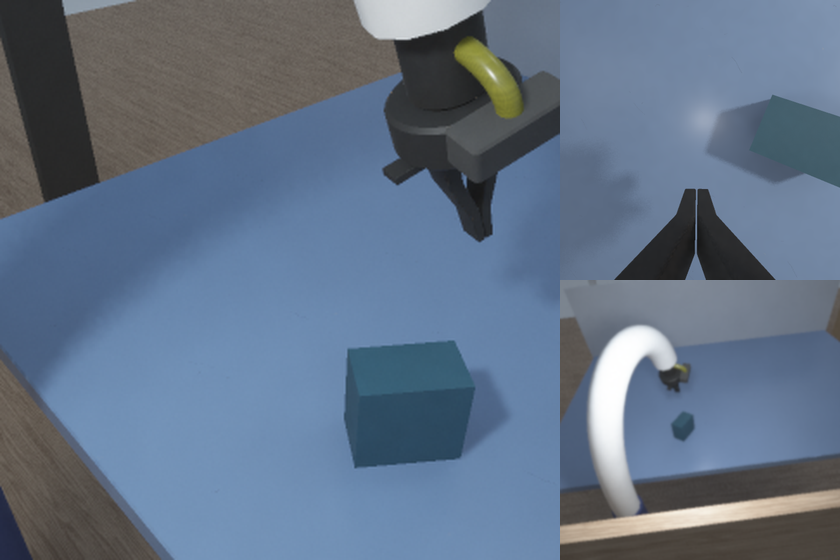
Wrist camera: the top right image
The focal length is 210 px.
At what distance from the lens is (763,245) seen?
26.1 centimetres

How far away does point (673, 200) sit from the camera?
0.971 ft

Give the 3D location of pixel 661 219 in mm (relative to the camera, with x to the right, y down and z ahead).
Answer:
(-58, 119, 308)

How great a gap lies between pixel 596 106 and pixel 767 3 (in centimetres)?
27.0

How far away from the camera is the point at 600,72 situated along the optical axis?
0.305m

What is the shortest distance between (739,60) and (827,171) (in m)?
0.150

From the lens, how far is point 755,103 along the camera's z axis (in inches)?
9.39

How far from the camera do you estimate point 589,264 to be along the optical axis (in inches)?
14.96

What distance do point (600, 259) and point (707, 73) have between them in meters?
0.368

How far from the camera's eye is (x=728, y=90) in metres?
0.246

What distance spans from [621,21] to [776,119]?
252 mm

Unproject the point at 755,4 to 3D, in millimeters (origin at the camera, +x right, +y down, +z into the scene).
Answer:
(60, -146, 223)

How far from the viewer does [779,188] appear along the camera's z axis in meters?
0.244

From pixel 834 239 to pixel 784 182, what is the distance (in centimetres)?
8.2

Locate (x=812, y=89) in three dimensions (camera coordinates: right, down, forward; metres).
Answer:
(0.118, -0.054, 0.217)

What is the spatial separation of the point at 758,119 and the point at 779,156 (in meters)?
0.083

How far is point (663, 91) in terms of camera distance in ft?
0.904

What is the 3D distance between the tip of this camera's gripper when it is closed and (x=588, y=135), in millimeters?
294

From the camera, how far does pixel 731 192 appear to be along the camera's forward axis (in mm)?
265
